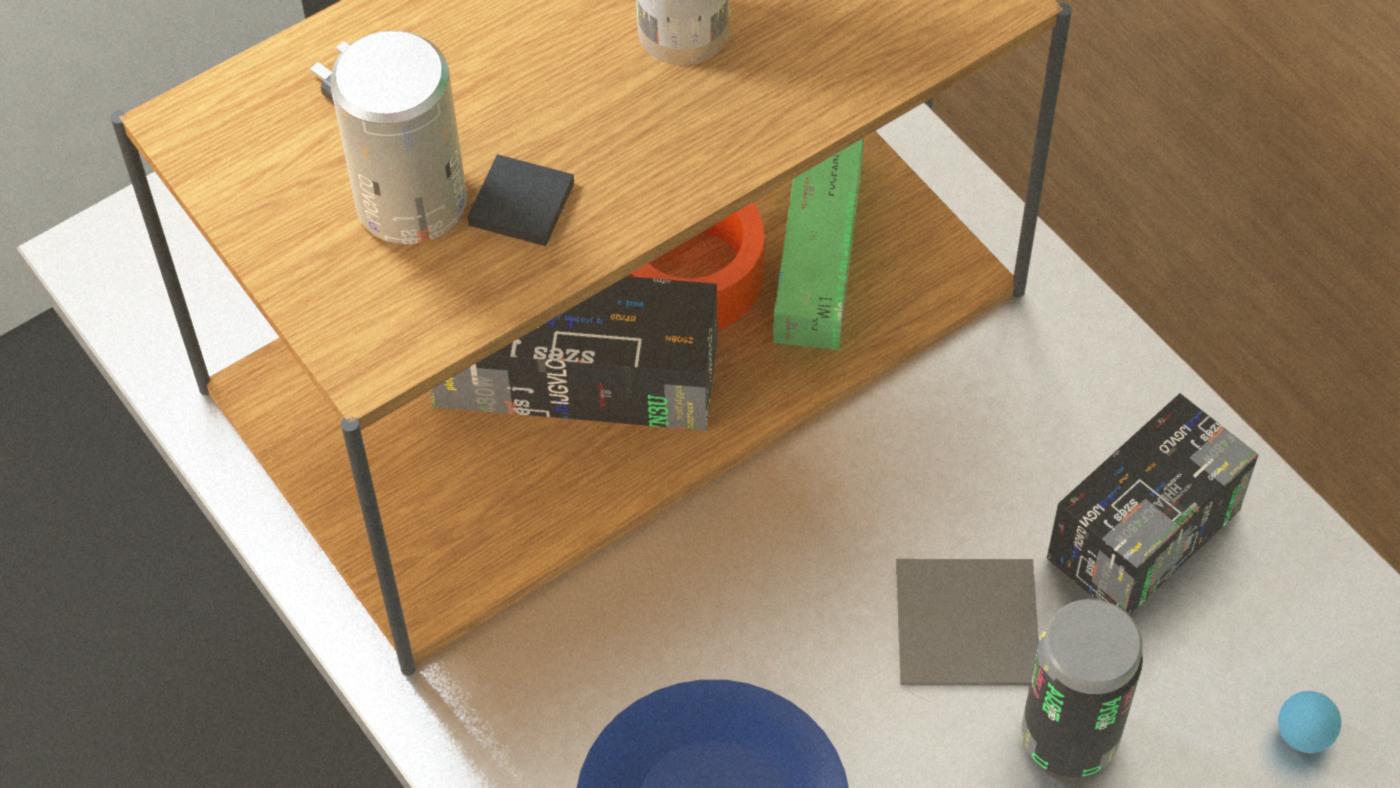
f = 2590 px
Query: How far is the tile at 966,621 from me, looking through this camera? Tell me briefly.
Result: About 5.7 feet from the camera.
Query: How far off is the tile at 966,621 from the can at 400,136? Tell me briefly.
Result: Roughly 1.8 feet in a straight line.
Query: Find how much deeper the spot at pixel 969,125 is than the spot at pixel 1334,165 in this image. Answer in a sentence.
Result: My estimate is 1.6 feet.
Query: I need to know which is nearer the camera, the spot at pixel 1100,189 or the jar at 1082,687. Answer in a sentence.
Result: The jar at 1082,687 is closer to the camera.
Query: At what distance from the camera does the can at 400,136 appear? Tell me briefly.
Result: Depth: 4.7 feet.
